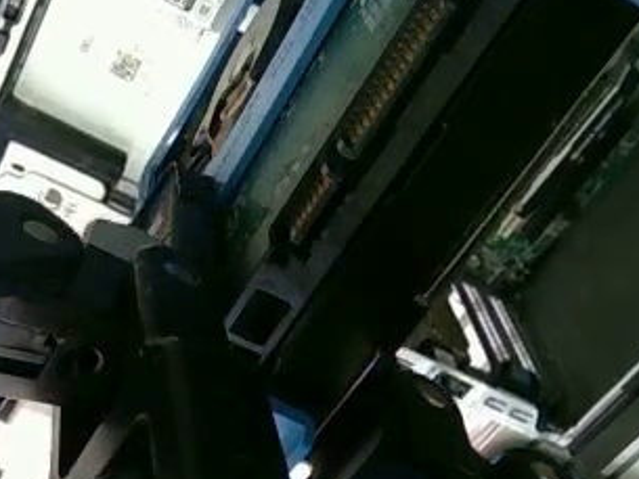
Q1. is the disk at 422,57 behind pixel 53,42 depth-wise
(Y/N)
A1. N

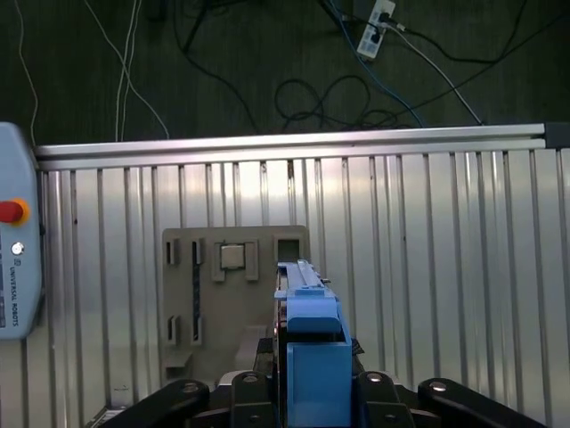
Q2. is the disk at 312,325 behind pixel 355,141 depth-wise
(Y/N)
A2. N

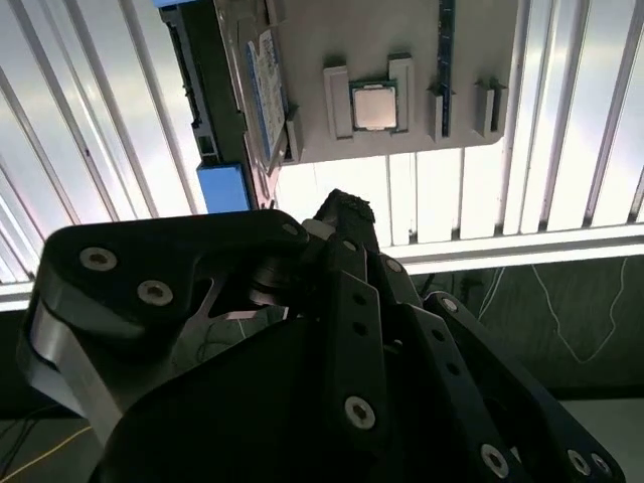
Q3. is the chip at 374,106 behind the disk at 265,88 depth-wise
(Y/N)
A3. Y

